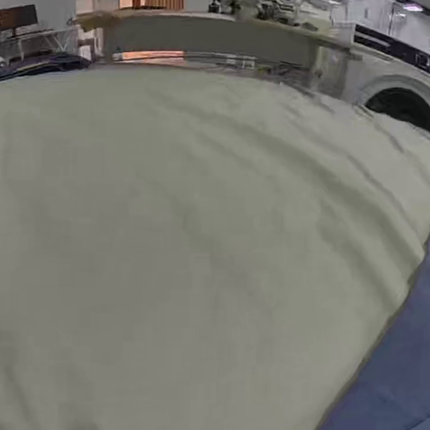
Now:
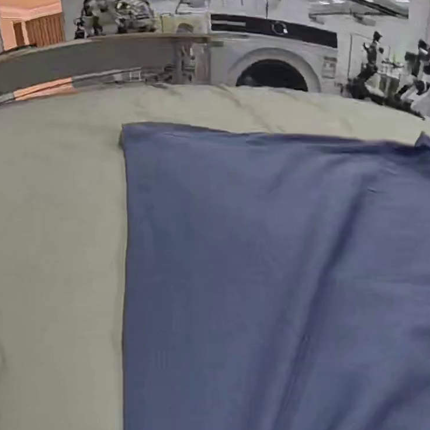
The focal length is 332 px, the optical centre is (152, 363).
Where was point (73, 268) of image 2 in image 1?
[252, 397]
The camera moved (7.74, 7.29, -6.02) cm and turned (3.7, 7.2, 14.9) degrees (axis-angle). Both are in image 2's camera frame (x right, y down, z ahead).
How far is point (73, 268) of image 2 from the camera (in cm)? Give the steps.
Same point in image 1: (252, 397)
Lens distortion: small
Without the rotation = (252, 397) rotated by (-3.7, -7.2, -14.9) degrees = (217, 396)
Shift in x = 217 − 73 = 144 px
Pixels from centre = 217 − 152 = 65 px
Depth = (focal length × move right − pixels from centre × move ahead) / shift = (332 × 7.74 − 65 × (-6.02)) / 144 = (2569.68 − (-391.3)) / 144 = 2960.98 / 144 = 20.6 cm
